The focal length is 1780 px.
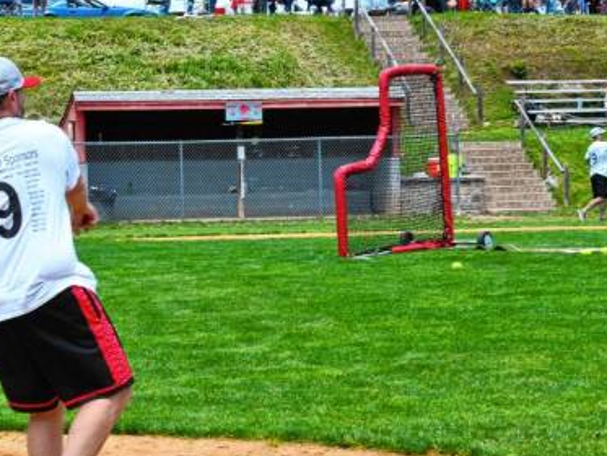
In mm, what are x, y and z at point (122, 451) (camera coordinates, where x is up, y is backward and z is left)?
(-1271, -10065, 1026)

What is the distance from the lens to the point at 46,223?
7.07m

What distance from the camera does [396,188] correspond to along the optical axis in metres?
27.6

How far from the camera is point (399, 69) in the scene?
22.5 m

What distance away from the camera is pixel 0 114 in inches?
284

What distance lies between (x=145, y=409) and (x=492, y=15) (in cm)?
4597

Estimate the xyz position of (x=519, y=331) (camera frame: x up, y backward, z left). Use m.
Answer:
(-0.85, -14.73, -1.79)

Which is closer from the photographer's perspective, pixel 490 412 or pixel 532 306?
pixel 490 412

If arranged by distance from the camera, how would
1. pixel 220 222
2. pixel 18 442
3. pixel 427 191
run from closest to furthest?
pixel 18 442 → pixel 427 191 → pixel 220 222

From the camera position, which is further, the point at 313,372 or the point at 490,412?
the point at 313,372

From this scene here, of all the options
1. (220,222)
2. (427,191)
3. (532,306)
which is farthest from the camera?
(220,222)

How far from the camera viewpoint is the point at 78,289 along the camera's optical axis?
710 centimetres

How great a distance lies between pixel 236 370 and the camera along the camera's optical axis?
13.1m

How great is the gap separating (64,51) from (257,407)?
40918mm

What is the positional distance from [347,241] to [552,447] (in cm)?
1362

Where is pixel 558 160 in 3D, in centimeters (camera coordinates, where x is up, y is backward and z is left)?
(155, -4104, -587)

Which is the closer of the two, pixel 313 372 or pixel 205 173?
pixel 313 372

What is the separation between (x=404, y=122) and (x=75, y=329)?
87.1 ft

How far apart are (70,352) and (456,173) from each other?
3032 cm

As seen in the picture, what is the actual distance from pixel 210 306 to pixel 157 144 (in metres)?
19.1

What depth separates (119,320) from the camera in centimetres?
1644

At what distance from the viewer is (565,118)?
46.0 metres

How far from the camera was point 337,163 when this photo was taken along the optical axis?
3762cm
